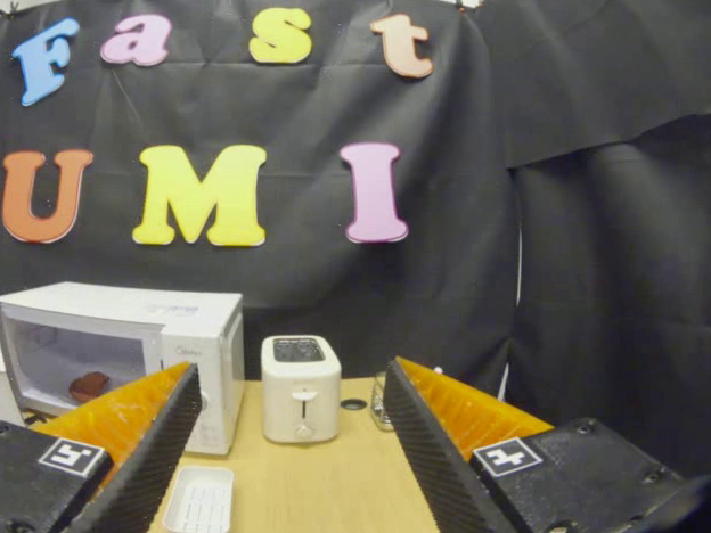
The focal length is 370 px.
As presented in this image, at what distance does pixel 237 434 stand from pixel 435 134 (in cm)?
97.5

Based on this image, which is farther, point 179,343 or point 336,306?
point 336,306

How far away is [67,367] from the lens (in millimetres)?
545

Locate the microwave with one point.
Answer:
[112, 353]

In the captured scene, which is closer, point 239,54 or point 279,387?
point 279,387

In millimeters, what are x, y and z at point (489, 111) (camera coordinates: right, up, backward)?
(456, 537, -1022)

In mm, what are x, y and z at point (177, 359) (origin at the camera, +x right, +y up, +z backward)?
(-223, -144, -420)

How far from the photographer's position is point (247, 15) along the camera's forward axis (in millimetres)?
863

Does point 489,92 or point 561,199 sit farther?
point 489,92

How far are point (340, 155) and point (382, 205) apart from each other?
19.2 cm

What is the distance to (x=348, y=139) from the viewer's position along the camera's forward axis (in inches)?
37.54

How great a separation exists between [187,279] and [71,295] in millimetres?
365

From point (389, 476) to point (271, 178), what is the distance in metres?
0.821

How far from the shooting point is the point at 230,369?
1.740 feet

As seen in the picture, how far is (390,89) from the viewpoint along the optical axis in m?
0.967

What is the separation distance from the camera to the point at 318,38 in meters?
0.923

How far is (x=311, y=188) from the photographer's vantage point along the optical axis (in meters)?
0.932

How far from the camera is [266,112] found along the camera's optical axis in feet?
2.958
